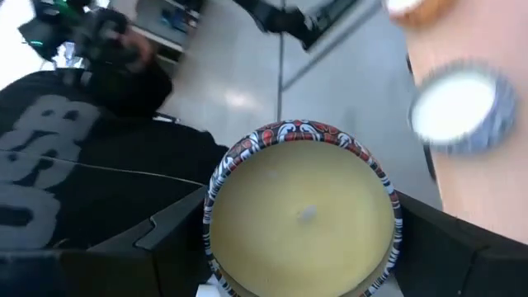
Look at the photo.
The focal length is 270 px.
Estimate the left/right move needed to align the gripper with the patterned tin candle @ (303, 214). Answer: 0.1 inches right
